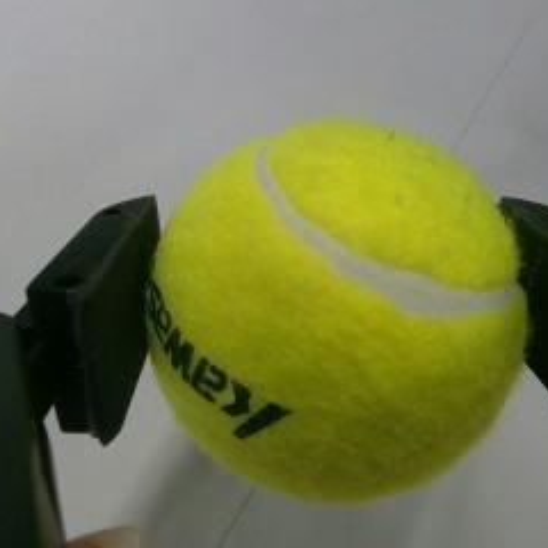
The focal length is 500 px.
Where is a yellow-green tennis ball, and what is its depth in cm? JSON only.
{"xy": [336, 302], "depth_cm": 6.8}
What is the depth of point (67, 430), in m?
0.082
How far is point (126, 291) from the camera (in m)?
0.089
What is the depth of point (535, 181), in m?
0.226
